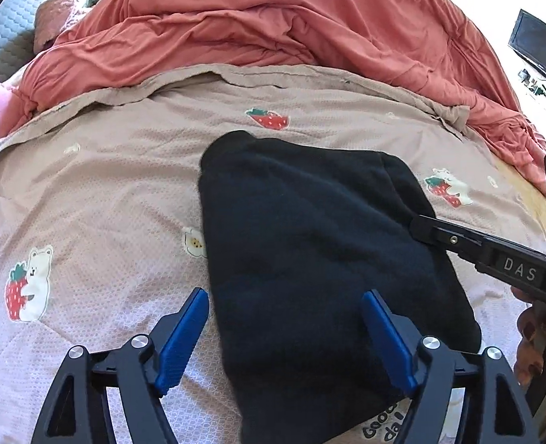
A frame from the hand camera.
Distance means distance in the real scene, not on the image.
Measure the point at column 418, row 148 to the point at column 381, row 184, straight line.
It comes to 10.8 inches.
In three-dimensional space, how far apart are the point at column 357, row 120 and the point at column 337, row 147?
It's about 4.3 inches.
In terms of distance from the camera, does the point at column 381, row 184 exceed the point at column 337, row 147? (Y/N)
N
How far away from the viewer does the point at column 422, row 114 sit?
The camera is 18.1 inches from the point at column 422, row 114.
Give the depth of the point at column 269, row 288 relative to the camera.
About 5.5 inches.
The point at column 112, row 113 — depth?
Estimated at 12.9 inches.
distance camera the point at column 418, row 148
I'd say 14.4 inches.
